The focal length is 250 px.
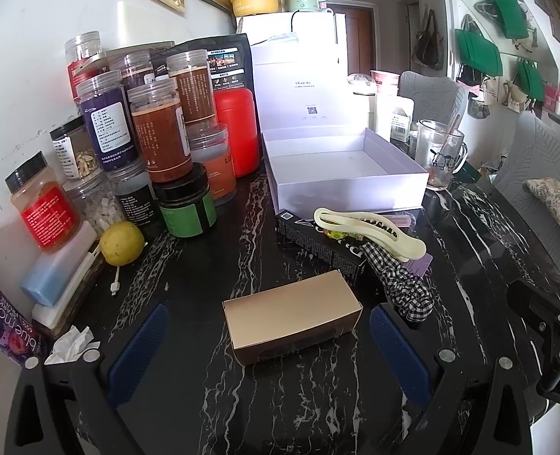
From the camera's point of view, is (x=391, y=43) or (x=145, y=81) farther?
(x=391, y=43)

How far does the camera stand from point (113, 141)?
0.719ft

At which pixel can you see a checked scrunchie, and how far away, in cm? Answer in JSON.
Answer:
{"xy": [404, 281], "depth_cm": 20.1}

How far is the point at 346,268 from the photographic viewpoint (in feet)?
0.778

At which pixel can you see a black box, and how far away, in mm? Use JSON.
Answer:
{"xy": [320, 247], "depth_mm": 253}

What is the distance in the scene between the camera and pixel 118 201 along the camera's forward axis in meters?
0.268

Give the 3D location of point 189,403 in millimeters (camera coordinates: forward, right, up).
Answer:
(146, -69, -138)

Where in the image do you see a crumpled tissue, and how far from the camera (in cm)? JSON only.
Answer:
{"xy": [72, 343], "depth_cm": 16.4}

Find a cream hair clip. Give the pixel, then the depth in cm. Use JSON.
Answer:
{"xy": [372, 229], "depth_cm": 20.6}

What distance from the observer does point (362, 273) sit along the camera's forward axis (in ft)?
0.778

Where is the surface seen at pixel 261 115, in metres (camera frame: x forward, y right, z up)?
(0.459, -0.035, 0.226)

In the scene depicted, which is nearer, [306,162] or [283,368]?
[283,368]

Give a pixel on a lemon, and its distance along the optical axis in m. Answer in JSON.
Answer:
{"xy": [123, 242], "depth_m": 0.243}

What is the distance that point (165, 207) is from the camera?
27.3 cm

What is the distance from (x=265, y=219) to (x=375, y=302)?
17.9cm

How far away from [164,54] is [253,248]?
0.405 meters

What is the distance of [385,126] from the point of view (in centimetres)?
49.0

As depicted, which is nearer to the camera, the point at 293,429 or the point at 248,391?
the point at 293,429

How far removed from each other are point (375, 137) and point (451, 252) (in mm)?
276

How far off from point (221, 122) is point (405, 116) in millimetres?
467

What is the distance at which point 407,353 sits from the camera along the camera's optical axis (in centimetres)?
7.1

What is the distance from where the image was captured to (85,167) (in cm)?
24.3

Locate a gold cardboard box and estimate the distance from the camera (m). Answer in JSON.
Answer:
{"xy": [294, 315], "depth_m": 0.170}
